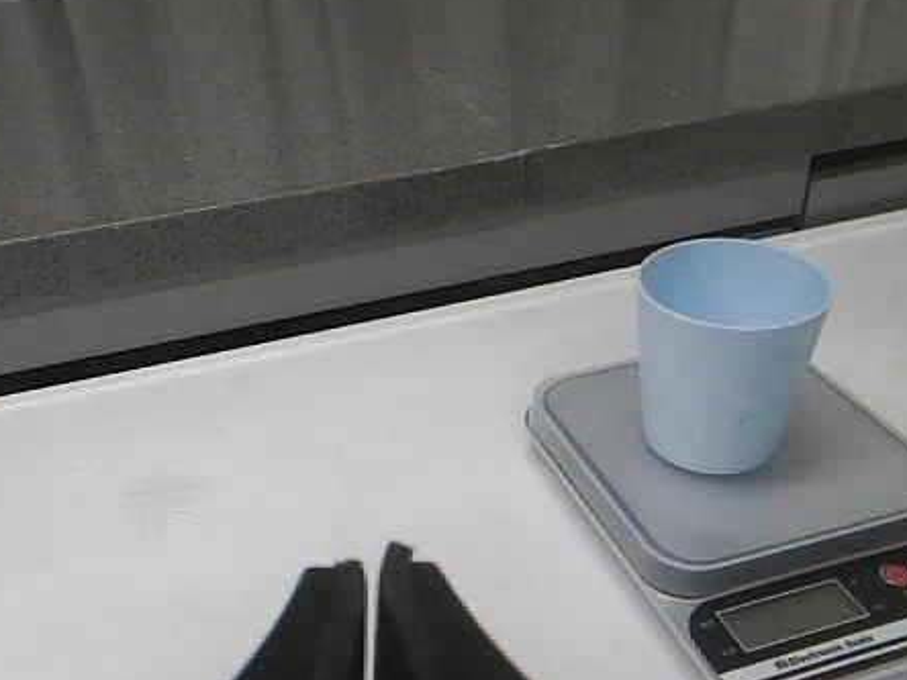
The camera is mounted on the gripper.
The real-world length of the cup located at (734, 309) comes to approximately 10.0 cm.
